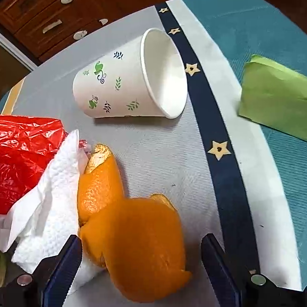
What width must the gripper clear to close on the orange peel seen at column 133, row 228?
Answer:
4.6 cm wide.
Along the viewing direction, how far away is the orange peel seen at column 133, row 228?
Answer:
That's 10.8 cm.
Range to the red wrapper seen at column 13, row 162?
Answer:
Its depth is about 13.8 cm.
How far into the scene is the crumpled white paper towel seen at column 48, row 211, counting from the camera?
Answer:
Estimated at 13.1 cm.
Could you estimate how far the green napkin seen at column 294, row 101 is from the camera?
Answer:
The camera is 9.5 cm from the green napkin seen at column 294, row 101.
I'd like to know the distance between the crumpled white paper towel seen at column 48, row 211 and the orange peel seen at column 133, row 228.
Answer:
6.3 cm or so.
